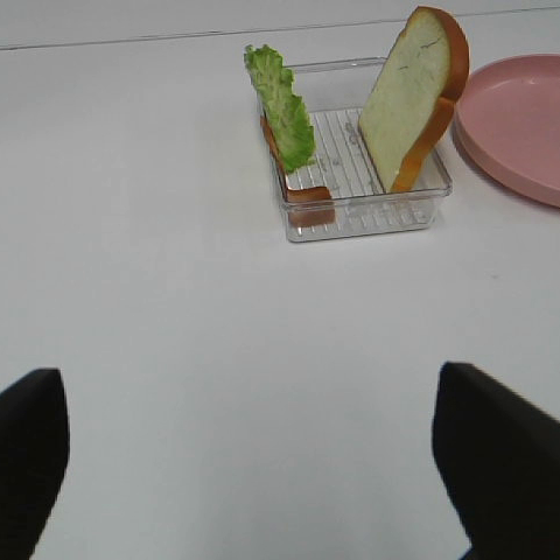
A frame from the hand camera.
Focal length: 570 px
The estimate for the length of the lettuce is 11.1 centimeters.
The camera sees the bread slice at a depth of 47.1 centimeters.
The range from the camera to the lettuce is 54.6 centimeters.
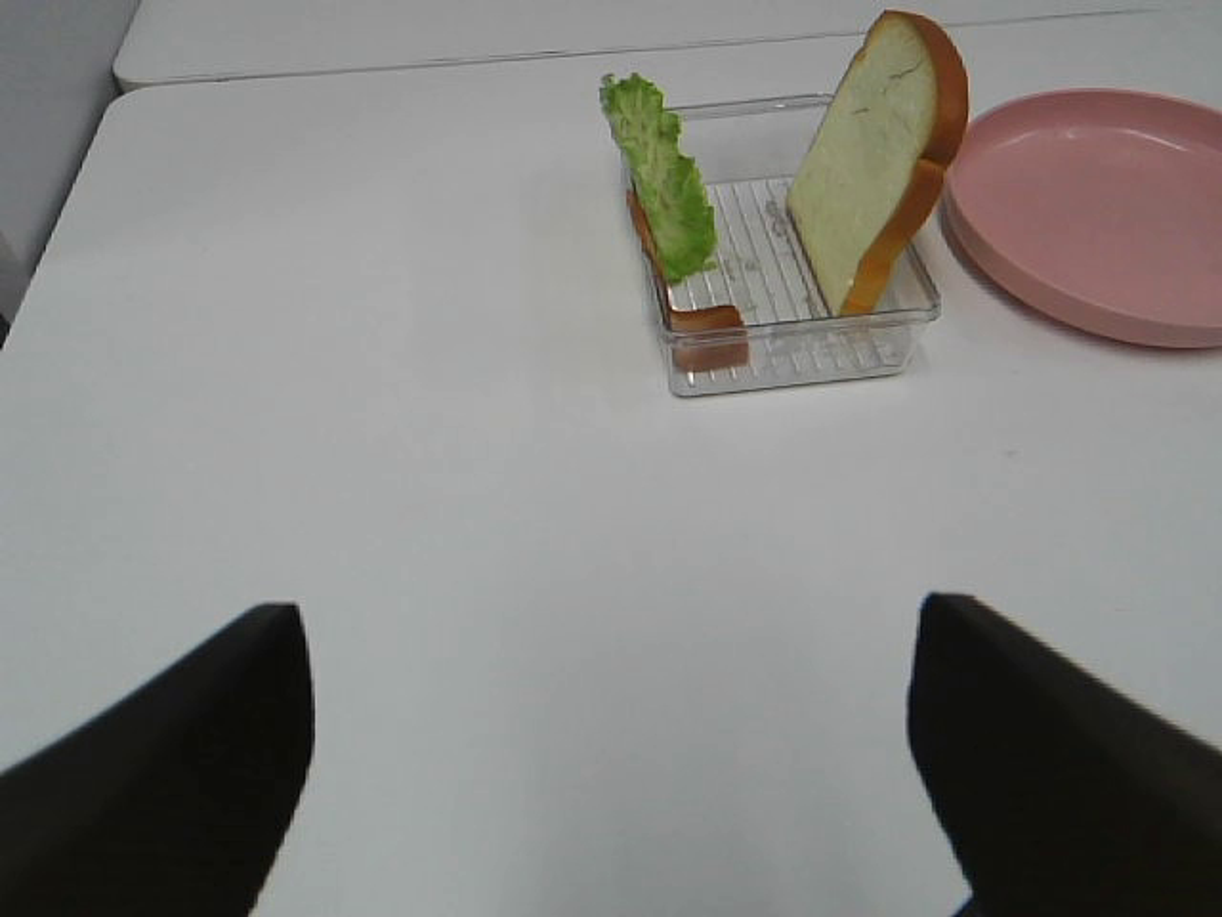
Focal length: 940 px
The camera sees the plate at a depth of 56.7 centimeters.
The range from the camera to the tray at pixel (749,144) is 57.5 centimeters.
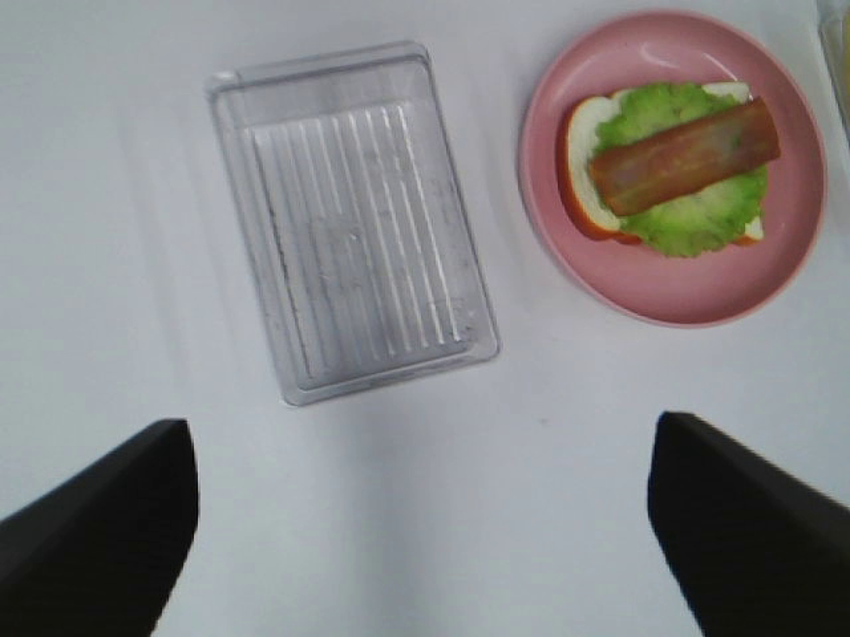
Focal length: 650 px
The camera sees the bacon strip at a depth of 41.8 centimeters.
